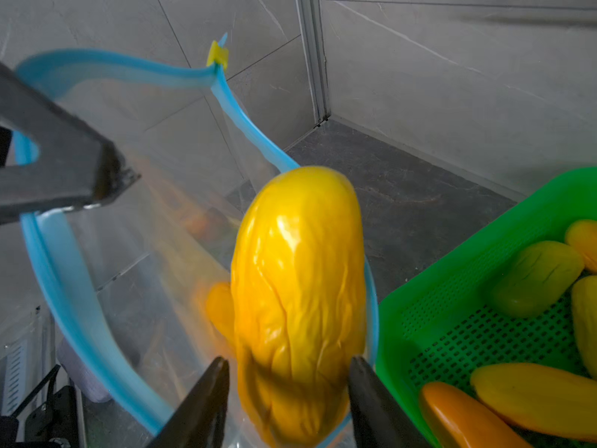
is the yellow mango seen at (296,291) closer than 5 centimeters to the camera
Format: JSON
=> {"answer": false}
How far is point (403,103) from me, looking through this camera? (in cm) Format: JSON
=> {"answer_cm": 50.8}
Is point (21,328) or is point (551,423) the farther one from the camera? Format: JSON
=> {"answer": "point (21,328)"}
Which of point (565,25) or point (301,216) is the shorter distance from the camera? Format: JSON
=> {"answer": "point (301,216)"}
Tell me how far into the scene point (563,168) sits, measured from the camera. (in cm) Format: JSON
=> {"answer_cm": 36.0}
What's the range from the camera to point (282,36)? (in cm) Format: JSON
=> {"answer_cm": 54.2}
